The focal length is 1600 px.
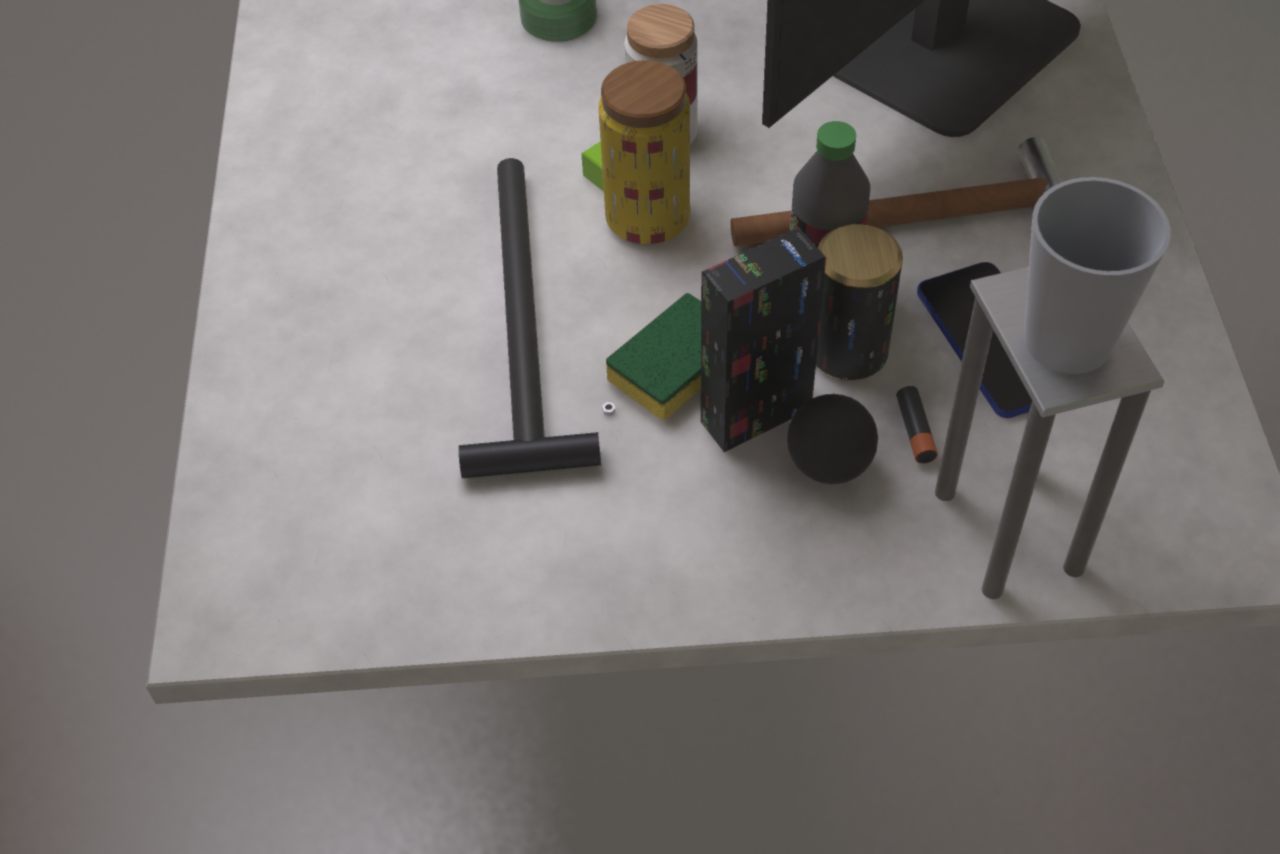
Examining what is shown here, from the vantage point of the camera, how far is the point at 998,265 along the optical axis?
4.540ft

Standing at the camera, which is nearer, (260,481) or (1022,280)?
(1022,280)

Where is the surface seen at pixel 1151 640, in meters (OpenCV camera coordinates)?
(0.692, 0.289, 2.162)

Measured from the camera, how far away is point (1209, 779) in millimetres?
2040

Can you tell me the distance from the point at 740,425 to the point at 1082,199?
0.366 meters

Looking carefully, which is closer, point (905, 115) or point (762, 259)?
point (762, 259)

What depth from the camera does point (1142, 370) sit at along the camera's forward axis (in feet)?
3.312

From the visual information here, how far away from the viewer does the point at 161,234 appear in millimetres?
2672

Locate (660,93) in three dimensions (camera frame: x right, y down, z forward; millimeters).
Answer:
(17, -272, 1303)

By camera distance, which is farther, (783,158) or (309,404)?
(783,158)

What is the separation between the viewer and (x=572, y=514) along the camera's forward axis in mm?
1240

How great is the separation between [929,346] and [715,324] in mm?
249

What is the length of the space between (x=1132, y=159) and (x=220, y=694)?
0.920 metres

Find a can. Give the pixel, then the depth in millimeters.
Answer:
(858, 301), 1229 millimeters

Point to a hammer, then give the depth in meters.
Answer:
[930,202], 1.398 meters

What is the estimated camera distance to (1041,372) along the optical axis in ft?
3.316

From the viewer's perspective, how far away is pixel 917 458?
125.2 cm

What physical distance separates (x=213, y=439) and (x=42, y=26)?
2.033 m

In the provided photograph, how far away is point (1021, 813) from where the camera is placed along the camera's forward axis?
201.9cm
